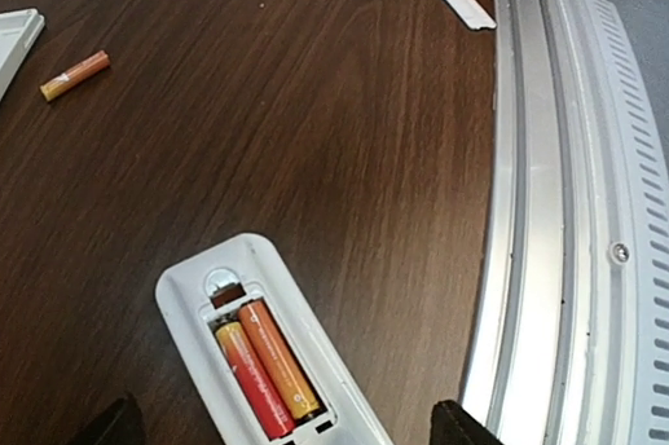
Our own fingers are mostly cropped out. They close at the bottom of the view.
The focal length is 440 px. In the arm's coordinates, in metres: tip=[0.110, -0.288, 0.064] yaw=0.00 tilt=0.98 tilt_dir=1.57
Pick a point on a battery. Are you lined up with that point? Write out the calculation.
Battery: pixel (277, 423)
Going straight down, the gripper lands at: (285, 430)
Offset right in the image ≈ -0.003 m
Offset up in the image ≈ 0.002 m
Image right, in the arm's axes = (cos(yaw), sin(yaw)) = (cos(0.00), sin(0.00)) = (1.000, 0.000)
Image up, in the arm's axes = (-sin(yaw), cos(yaw)) = (0.000, 1.000)
Move = offset right × image right + offset up × image up = -0.003 × (1.000, 0.000) + 0.002 × (0.000, 1.000) = (-0.003, 0.002) m
Target = tip + move = (0.110, -0.288) + (-0.003, 0.002) = (0.107, -0.286) m
Distance to move = √((-0.003)² + 0.002²) = 0.004 m
Lined up (within 0.02 m)? 0.004 < 0.02, so yes
